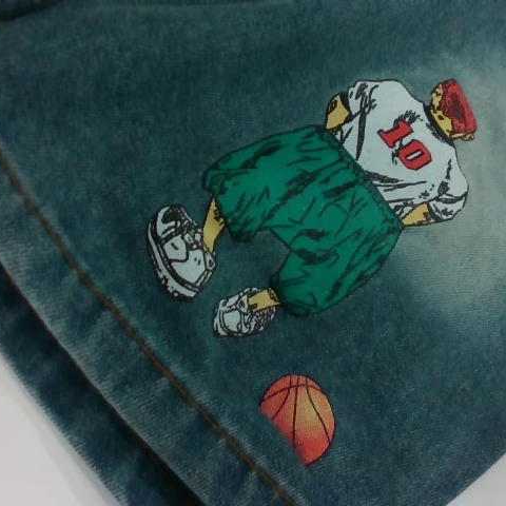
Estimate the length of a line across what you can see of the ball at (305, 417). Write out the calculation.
Actual size ~ 2.7 cm
Opposite edges: (276, 382), (329, 446)
Apparent size = sqrt((329 - 276)**2 + (446 - 382)**2) = 83 px
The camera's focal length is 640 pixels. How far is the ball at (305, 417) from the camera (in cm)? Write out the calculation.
Distance = focal length * actual size / apparent size = 640 * 2.7 / 83 = 20.8 cm
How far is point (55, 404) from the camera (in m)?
0.166
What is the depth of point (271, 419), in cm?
19.5
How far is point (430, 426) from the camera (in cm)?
22.5
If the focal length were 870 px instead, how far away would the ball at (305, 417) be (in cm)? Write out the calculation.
Distance = focal length * actual size / apparent size = 870 * 2.7 / 83 = 28.3 cm
